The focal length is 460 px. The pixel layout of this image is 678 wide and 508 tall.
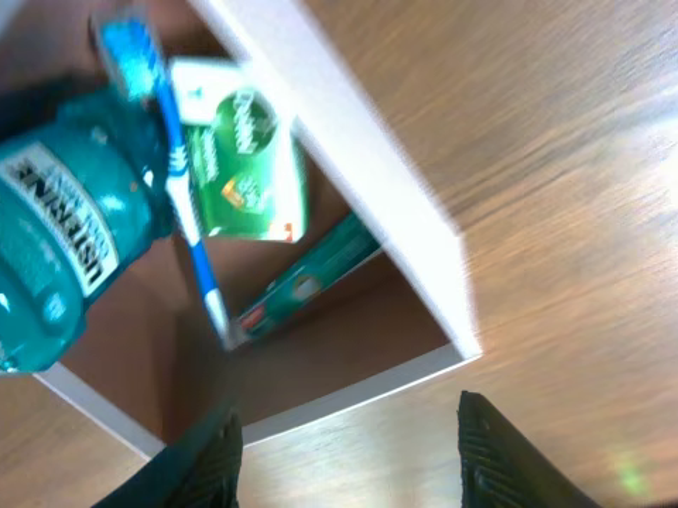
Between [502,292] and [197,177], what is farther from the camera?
[502,292]

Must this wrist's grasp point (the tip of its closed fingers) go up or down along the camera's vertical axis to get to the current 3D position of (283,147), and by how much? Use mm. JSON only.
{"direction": "up", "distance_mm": 83}

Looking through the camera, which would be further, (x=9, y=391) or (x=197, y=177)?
(x=9, y=391)

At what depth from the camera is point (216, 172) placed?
0.722 feet

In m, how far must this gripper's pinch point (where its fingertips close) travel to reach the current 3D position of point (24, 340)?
0.12

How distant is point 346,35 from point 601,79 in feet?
0.38

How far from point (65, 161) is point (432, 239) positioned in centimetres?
15.5

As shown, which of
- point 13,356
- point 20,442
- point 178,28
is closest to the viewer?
point 13,356

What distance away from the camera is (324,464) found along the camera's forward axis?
1.289 feet

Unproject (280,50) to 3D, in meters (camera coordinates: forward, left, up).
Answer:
(0.150, 0.019, 0.067)

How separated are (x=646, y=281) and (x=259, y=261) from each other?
22.0 cm

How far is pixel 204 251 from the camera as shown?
249 millimetres

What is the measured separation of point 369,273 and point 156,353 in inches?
5.61

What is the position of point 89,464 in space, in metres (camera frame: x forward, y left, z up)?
(0.451, 0.247, -0.210)

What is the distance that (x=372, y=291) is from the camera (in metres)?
0.27

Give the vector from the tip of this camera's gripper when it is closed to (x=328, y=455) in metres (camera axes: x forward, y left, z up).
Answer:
(0.289, 0.009, -0.134)

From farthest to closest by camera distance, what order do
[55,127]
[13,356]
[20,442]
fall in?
[20,442] > [55,127] > [13,356]

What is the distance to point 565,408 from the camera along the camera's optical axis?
315mm

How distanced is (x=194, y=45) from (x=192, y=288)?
148mm

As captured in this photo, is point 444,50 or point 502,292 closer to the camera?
point 444,50

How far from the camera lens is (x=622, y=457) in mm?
335

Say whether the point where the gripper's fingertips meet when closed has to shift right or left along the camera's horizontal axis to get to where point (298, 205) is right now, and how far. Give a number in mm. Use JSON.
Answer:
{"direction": "left", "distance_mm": 20}

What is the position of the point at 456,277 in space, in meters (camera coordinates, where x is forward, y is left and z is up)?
(0.211, -0.054, -0.011)

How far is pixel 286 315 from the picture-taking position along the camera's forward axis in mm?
277

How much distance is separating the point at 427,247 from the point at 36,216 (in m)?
0.14

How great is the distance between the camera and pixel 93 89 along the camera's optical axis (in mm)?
229

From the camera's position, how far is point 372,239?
0.25 meters
